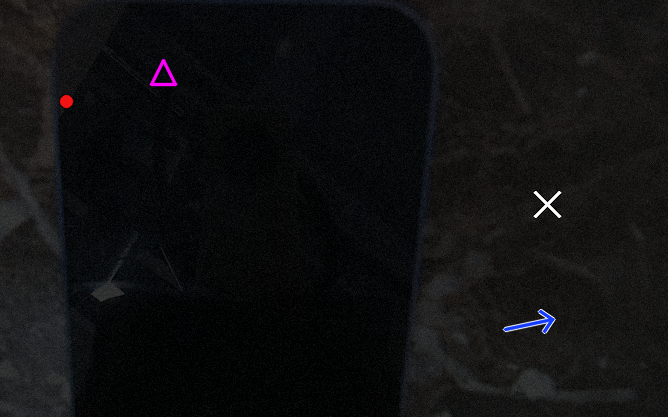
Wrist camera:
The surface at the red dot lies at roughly 0.08 meters from the camera.
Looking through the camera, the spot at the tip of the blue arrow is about 0.11 meters away.
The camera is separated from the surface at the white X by 0.10 meters.
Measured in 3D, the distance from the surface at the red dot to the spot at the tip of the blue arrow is 0.12 meters.
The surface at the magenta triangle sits 0.08 meters from the camera.
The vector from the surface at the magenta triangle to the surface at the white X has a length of 0.09 meters.
